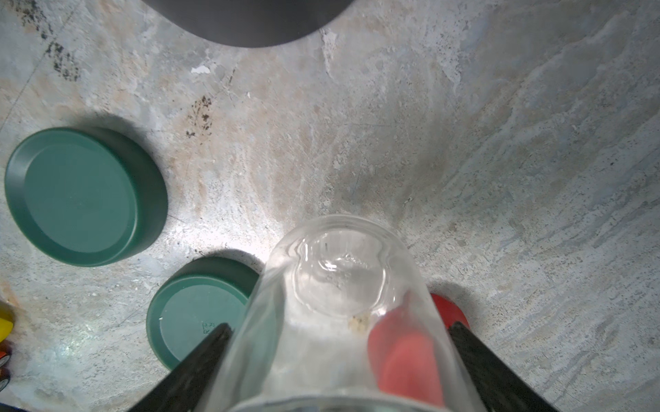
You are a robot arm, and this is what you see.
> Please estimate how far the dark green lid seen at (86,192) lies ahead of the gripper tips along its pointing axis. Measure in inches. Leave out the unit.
2.5
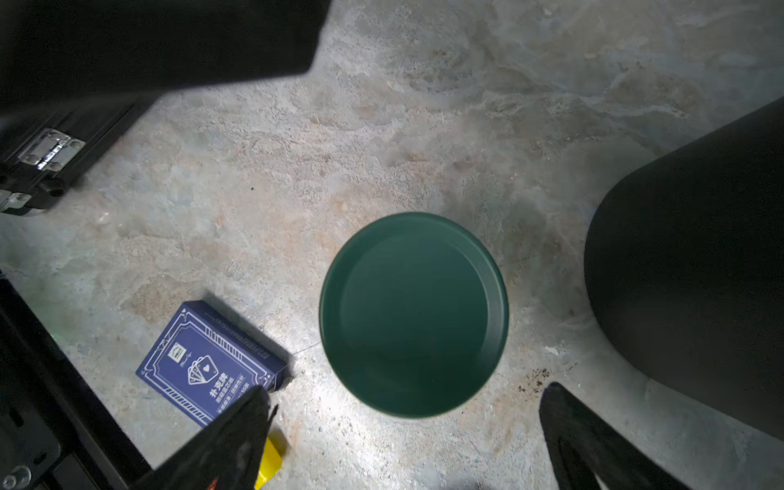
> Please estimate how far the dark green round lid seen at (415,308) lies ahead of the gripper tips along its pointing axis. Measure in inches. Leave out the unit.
1.6
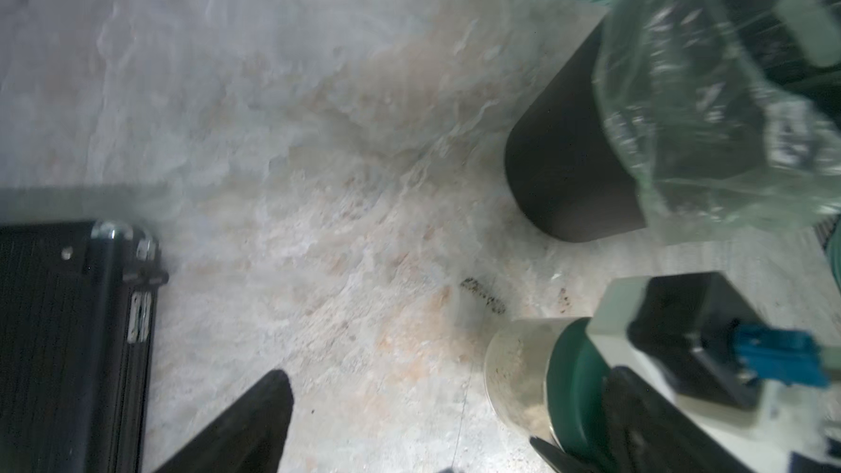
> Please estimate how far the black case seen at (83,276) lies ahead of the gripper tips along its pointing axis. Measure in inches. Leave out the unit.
4.3
